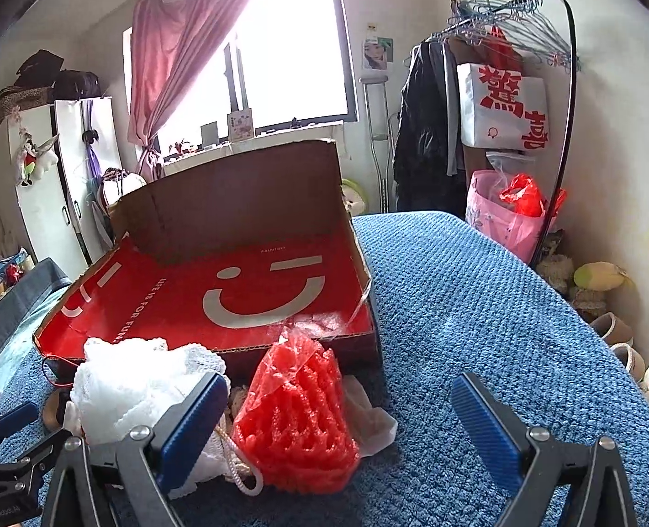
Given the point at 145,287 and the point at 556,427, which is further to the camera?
the point at 145,287

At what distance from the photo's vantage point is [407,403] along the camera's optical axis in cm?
15.2

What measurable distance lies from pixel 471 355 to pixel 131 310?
38.0cm

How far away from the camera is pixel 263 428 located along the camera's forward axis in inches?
3.96

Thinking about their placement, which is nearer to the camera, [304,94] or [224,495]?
[224,495]

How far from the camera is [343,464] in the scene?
3.81 inches

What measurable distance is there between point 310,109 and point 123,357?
2.007 m

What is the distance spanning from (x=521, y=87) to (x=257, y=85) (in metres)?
1.672

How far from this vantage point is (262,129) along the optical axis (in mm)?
1804

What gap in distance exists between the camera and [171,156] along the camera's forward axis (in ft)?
6.049

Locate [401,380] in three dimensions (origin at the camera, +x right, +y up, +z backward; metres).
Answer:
(0.051, -0.077, -0.169)

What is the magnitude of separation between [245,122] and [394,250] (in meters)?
1.847

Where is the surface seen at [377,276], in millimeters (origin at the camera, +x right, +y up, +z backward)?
(55, -14, -289)

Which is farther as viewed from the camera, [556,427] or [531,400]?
[531,400]

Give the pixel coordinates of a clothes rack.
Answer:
(521, 44)

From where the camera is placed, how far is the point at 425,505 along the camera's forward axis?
0.091 metres

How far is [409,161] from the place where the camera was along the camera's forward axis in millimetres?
1085

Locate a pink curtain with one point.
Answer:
(177,56)

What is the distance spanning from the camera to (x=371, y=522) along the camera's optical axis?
0.090 metres
